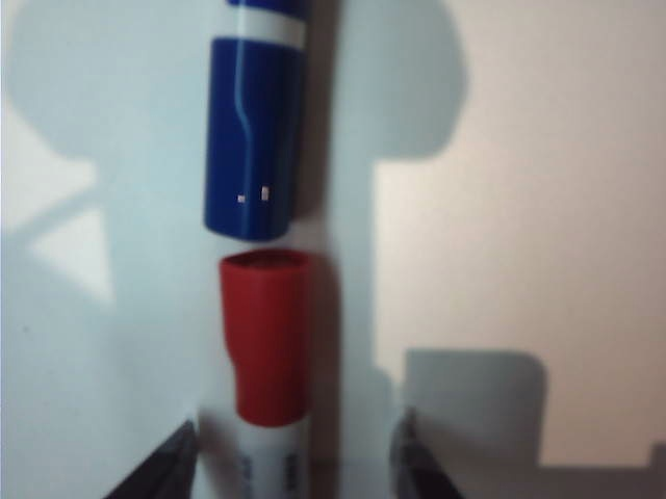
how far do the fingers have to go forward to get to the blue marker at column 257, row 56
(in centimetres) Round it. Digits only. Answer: 1
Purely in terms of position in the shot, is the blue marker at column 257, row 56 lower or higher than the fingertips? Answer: higher
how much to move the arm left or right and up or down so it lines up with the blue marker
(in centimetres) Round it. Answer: left 0; up 7
